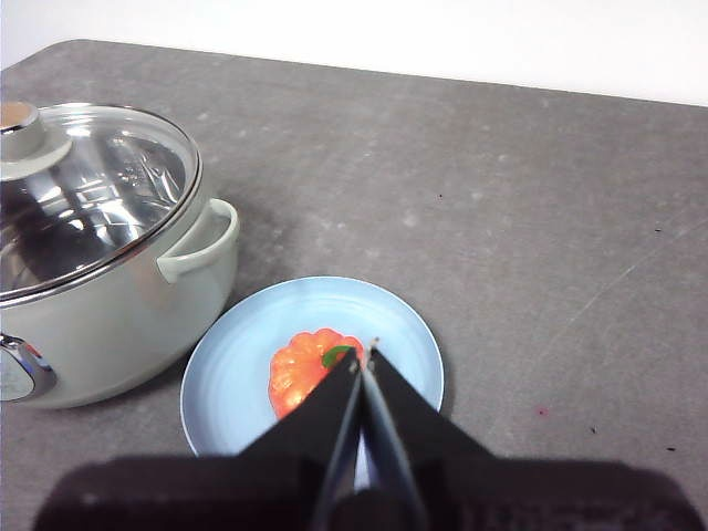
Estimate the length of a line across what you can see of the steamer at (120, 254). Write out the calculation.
Physical size ≈ 24.7 cm
Edges: (120, 106), (120, 394)
Apparent size = 394 - 106 = 288 px
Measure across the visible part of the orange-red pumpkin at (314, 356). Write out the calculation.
Physical size ≈ 6.6 cm
Edges: (269, 391), (343, 335)
Apparent size = √((343 - 269)² + (391 - 335)²) = 93 px
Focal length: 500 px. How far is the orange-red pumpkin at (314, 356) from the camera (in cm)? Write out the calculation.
Depth = focal length × physical size / apparent size = 500 × 6.6 / 93 = 35.5 cm
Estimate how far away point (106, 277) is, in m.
0.32
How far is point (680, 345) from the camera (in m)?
0.41
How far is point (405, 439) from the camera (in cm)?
8.3
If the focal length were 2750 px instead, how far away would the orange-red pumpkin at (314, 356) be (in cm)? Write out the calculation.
Depth = focal length × physical size / apparent size = 2750 × 6.6 / 93 = 195.2 cm
